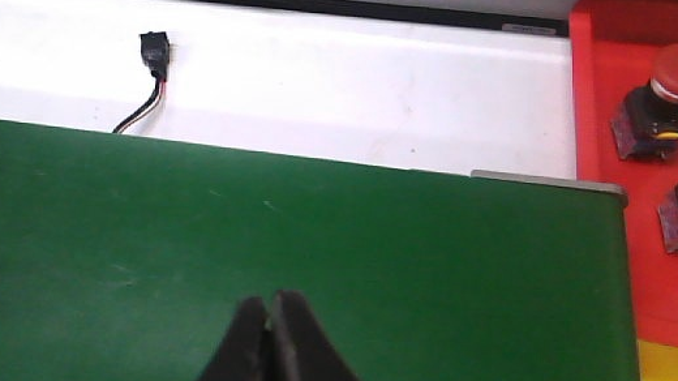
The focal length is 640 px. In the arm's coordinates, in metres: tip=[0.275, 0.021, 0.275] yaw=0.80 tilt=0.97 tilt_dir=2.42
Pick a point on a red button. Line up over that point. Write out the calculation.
Red button: pixel (670, 71)
Where the gripper would land: below the image
Gap right in the image ~ 0.207 m
Gap up in the image ~ 0.208 m
Image right, in the arm's axes = (cos(yaw), sin(yaw)) = (cos(0.80), sin(0.80)) = (0.697, 0.717)
Image up, in the arm's axes = (-sin(yaw), cos(yaw)) = (-0.717, 0.697)
Move = gap right * image right + gap up * image up = 0.207 * (0.697, 0.717) + 0.208 * (-0.717, 0.697) = (-0.005, 0.293) m
Goal = tip + move = (0.275, 0.021) + (-0.005, 0.293) = (0.270, 0.314) m
Distance to move = sqrt((-0.005)**2 + 0.293**2) = 0.293 m
Lined up before moving (within 0.02 m)? 0.293 >= 0.02, so no
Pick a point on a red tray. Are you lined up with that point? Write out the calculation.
Red tray: pixel (618, 28)
Where the gripper would land: below the image
Gap right in the image ~ 0.225 m
Gap up in the image ~ 0.299 m
Image right, in the arm's axes = (cos(yaw), sin(yaw)) = (cos(0.80), sin(0.80)) = (0.697, 0.717)
Image up, in the arm's axes = (-sin(yaw), cos(yaw)) = (-0.717, 0.697)
Move = gap right * image right + gap up * image up = 0.225 * (0.697, 0.717) + 0.299 * (-0.717, 0.697) = (-0.058, 0.370) m
Goal = tip + move = (0.275, 0.021) + (-0.058, 0.370) = (0.217, 0.391) m
Distance to move = sqrt((-0.058)**2 + 0.370**2) = 0.375 m
Lined up (within 0.02 m)? 0.375 >= 0.02, so no
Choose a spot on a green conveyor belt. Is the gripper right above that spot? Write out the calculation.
Green conveyor belt: pixel (91, 260)
Where the gripper would land: below the image
Gap right in the image ~ -0.111 m
Gap up in the image ~ 0.113 m
Image right, in the arm's axes = (cos(yaw), sin(yaw)) = (cos(0.80), sin(0.80)) = (0.697, 0.717)
Image up, in the arm's axes = (-sin(yaw), cos(yaw)) = (-0.717, 0.697)
Move = gap right * image right + gap up * image up = -0.111 * (0.697, 0.717) + 0.113 * (-0.717, 0.697) = (-0.158, -0.001) m
Goal = tip + move = (0.275, 0.021) + (-0.158, -0.001) = (0.117, 0.020) m
Distance to move = sqrt((-0.158)**2 + (-0.001)**2) = 0.158 m
Lined up (within 0.02 m)? 0.158 >= 0.02, so no
